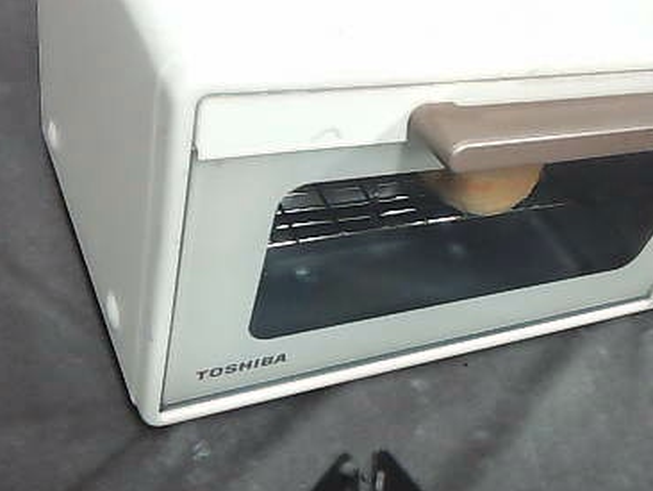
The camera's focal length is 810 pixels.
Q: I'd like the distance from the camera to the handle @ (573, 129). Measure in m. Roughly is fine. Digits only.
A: 0.28
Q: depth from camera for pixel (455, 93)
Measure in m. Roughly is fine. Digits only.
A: 0.28
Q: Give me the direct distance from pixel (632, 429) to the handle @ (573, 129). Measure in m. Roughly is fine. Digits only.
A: 0.23
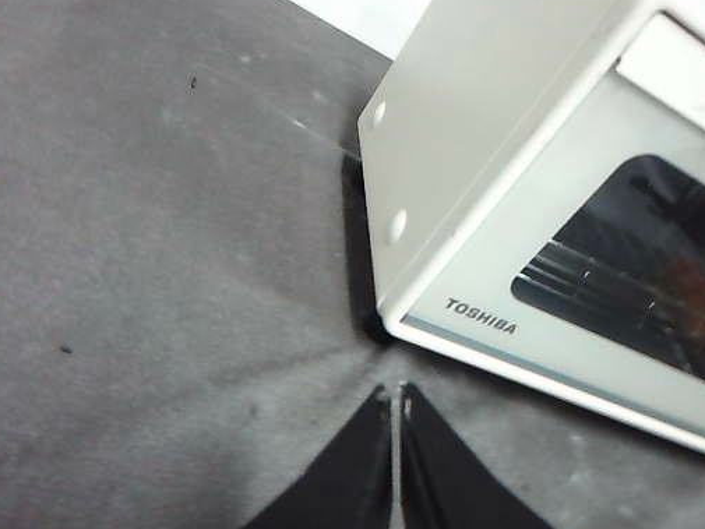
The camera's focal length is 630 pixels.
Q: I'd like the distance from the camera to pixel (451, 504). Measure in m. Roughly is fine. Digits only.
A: 0.08
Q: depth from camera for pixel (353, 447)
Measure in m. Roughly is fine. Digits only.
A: 0.09
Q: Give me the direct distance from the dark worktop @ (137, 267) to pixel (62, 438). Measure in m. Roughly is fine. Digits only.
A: 0.09
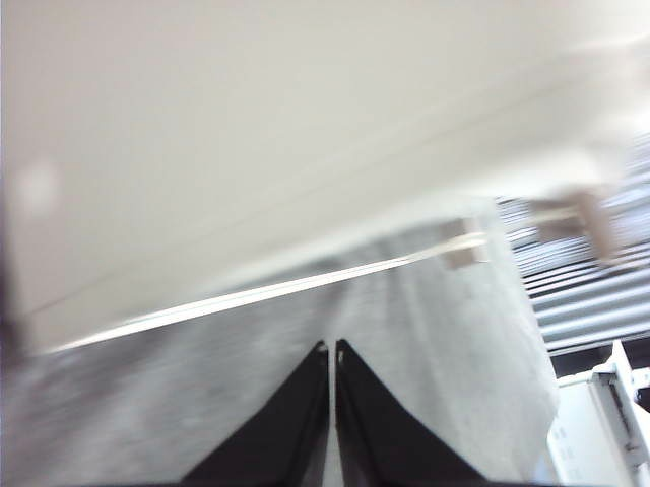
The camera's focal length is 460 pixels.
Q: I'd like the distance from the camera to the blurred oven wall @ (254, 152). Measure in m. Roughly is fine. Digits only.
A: 0.13
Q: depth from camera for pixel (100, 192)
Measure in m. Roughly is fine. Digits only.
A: 0.15
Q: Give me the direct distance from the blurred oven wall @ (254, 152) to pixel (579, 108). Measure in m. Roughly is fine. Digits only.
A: 0.09
